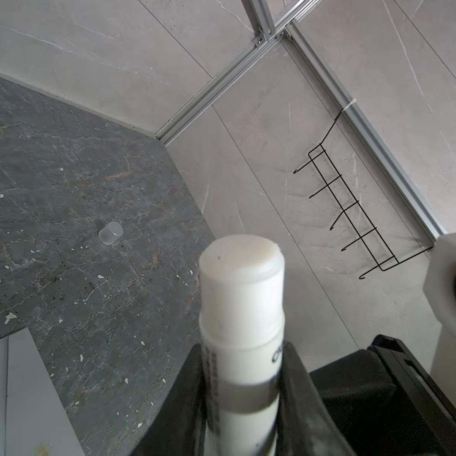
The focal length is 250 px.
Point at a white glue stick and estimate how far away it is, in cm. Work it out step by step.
Pixel: (240, 262)
Endpoints: (203, 345), (281, 345)
Apparent span = 281 - 203 = 78 px
Physical span ~ 2.2 cm
Distance from the camera = focal length * physical span / apparent span = 250 * 2.2 / 78 = 7.1 cm
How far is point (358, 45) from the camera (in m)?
0.64
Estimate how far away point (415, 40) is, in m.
0.60
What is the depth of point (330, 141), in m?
0.67
